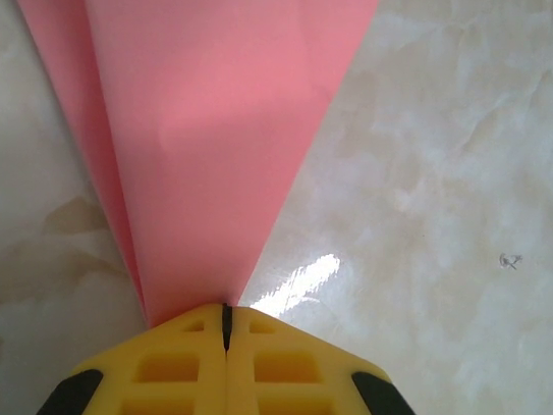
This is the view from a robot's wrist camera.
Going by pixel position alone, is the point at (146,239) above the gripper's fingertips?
yep

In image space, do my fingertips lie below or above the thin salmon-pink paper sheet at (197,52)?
below

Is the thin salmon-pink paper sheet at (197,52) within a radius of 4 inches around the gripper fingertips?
yep

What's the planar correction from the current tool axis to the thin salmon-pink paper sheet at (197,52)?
left: 0.3 inches; up: 2.3 inches

